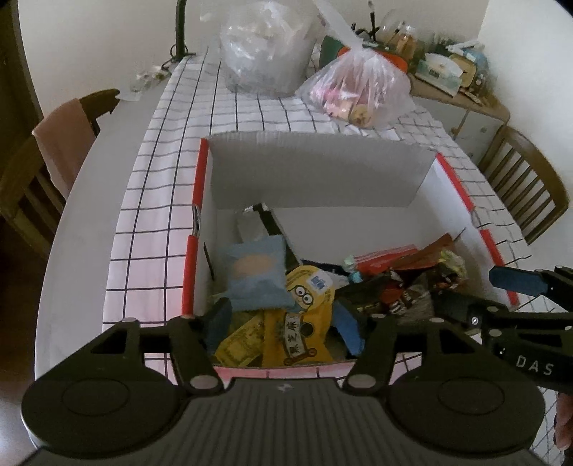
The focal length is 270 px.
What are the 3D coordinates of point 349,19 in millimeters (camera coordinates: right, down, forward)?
(229, -758, 676)

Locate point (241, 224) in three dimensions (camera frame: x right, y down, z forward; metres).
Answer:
(-0.047, -0.015, 0.300)

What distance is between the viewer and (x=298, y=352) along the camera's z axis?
18.3cm

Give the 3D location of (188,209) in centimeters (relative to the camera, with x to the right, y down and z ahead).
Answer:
(-12.0, -3.7, 32.4)

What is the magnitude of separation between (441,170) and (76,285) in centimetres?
46.1

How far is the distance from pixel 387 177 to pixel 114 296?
1.150 feet

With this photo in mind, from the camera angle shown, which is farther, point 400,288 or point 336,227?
point 336,227

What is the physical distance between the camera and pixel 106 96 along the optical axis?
511 millimetres

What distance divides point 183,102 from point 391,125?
1.481 ft

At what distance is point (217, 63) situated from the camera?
59.9 centimetres

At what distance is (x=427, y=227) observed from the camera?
0.318 m

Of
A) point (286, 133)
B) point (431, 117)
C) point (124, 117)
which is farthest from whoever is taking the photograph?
point (431, 117)

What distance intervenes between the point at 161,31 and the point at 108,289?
0.816m

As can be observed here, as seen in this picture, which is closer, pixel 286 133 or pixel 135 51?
pixel 286 133

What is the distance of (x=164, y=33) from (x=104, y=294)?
821mm

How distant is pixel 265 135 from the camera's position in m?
0.255

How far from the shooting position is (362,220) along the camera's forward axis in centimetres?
34.0

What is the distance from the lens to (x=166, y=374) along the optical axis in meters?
0.209

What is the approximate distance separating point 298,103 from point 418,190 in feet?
1.051

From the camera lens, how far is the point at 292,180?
0.304 metres

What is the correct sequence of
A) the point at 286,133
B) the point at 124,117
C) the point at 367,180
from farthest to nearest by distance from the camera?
1. the point at 124,117
2. the point at 367,180
3. the point at 286,133

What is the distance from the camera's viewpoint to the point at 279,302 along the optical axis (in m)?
0.199
